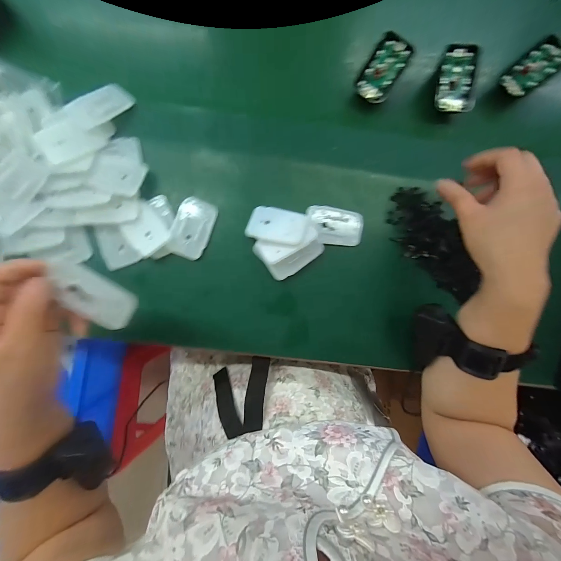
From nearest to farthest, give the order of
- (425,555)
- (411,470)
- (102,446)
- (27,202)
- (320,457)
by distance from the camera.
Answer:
(425,555)
(411,470)
(320,457)
(102,446)
(27,202)

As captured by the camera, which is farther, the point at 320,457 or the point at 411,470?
the point at 320,457

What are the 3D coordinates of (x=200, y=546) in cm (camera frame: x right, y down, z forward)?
(-4.9, 16.1, 15.7)

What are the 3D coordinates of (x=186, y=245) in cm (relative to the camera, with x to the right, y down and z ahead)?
(-11.4, -4.2, 31.4)

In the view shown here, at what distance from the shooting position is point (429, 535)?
0.174 metres

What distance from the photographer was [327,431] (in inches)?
9.58

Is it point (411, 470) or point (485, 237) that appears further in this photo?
point (485, 237)

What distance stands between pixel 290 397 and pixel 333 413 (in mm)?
58

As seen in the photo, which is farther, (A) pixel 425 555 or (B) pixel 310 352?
(B) pixel 310 352

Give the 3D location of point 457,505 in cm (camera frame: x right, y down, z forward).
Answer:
(12.3, 15.7, 18.0)

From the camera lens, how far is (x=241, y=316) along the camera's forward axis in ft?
1.063

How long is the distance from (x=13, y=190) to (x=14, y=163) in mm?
29

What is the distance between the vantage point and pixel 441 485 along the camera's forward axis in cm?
19.5

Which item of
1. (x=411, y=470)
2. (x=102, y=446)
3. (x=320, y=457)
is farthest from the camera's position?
(x=102, y=446)

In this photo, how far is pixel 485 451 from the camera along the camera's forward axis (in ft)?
0.819

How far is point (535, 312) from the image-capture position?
22.9 cm

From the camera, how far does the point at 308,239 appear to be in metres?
0.304

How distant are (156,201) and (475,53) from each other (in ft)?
1.356

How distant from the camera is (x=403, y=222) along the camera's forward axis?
0.333 metres

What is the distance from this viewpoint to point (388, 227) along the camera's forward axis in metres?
0.333

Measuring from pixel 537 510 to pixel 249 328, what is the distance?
282 millimetres

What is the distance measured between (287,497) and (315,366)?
0.663 feet

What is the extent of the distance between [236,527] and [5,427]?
19.3 centimetres
